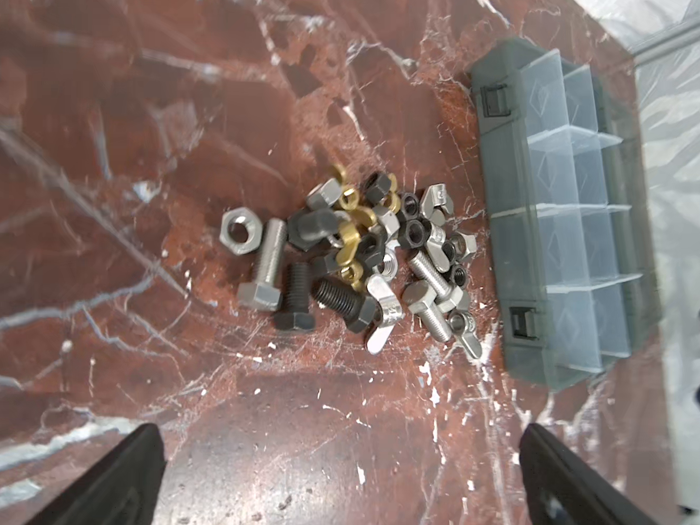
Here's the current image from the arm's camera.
Q: Turning the photo upside down by flipping it top to bottom, on which side would the grey organizer box @ (x=558, y=266) appear, left or right?
A: right
Q: To move the large silver hex nut @ (x=235, y=217) farther from the middle of the picture, which way would it have to go, left or right?
A: left
